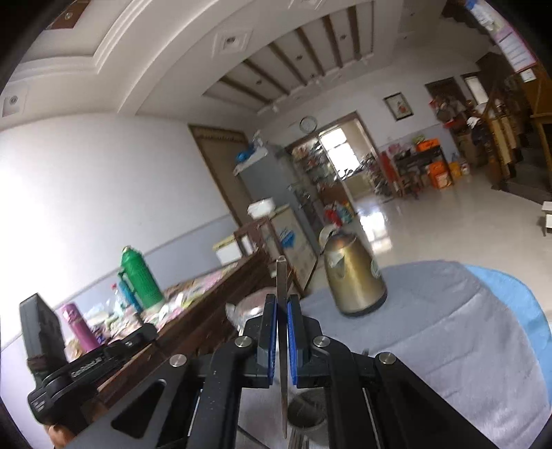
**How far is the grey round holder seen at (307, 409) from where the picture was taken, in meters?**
0.247

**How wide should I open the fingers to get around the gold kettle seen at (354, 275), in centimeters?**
13.6

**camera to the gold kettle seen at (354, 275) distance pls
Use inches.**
19.7

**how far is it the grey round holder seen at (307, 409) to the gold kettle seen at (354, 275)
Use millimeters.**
339

